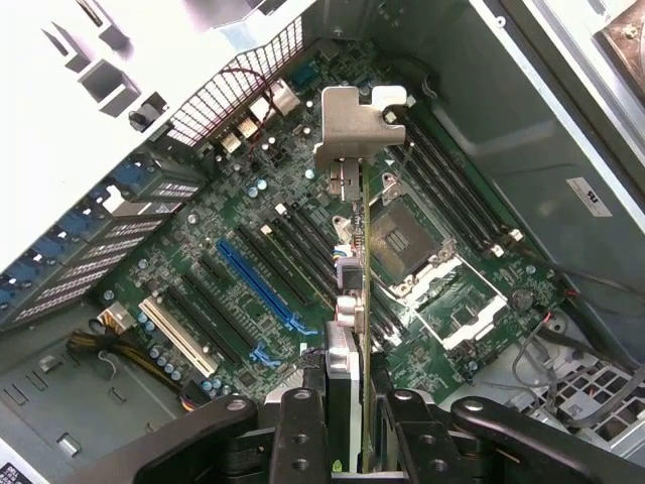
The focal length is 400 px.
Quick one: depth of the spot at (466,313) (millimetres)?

Estimated at 355 mm.

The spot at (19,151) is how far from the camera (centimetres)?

34.4 cm.

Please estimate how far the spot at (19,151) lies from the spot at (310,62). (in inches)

Roughly 10.5 in in a straight line.

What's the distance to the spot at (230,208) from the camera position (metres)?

It's roughly 0.339 m from the lens.

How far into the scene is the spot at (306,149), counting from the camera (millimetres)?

Estimated at 335 mm.

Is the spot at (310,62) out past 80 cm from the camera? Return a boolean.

False

